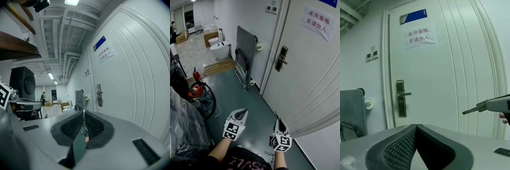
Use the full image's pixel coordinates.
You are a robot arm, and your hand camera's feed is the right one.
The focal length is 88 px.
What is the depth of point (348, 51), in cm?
118.1
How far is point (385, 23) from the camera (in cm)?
90.4
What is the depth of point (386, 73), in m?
0.86
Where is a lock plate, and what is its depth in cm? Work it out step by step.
Pixel: (400, 98)
Edge pixels: (402, 79), (405, 116)
Span in the image = sqrt((405 - 402)^2 + (116 - 79)^2) = 37 px
Real span ≈ 33.5 cm
Depth = focal length * real span / span in the image = 88 * 33.5 / 37 = 79.7 cm
